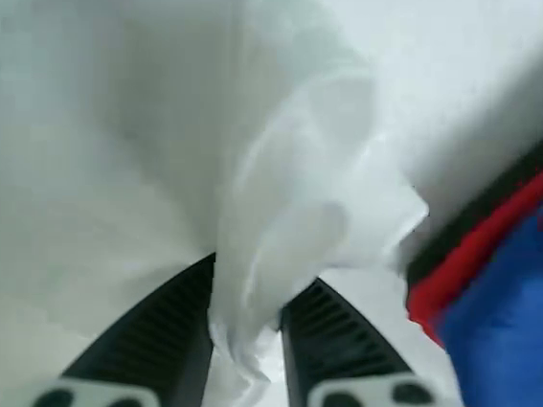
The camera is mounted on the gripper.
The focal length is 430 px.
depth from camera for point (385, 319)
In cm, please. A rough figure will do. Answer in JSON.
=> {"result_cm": 20}
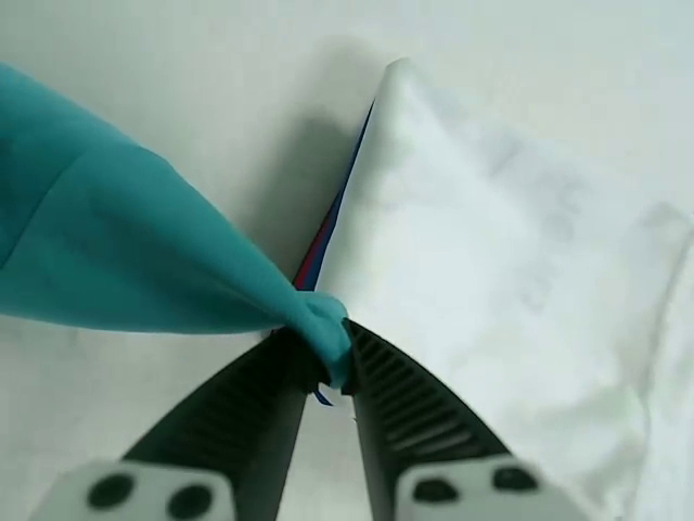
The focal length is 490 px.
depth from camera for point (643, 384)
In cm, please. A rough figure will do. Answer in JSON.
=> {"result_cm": 19}
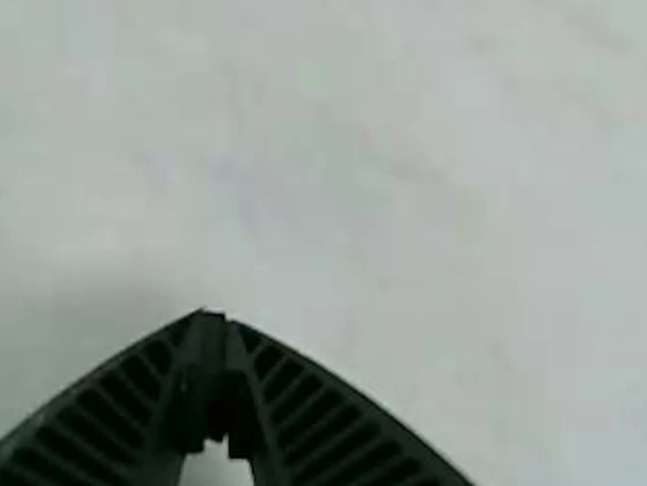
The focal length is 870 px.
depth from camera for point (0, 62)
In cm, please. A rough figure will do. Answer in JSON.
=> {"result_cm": 16}
